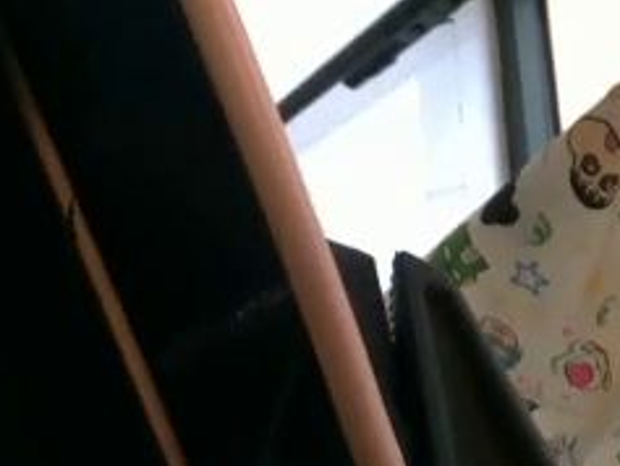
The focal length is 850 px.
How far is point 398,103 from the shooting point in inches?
64.22

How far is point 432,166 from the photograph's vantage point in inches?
64.13

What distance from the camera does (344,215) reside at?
4.902 ft

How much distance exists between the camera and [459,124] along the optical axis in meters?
1.689

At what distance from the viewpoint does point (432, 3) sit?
2.821 ft

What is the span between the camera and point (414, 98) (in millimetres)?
1652

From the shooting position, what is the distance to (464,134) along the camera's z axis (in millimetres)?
1686

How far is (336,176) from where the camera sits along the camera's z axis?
1507 millimetres
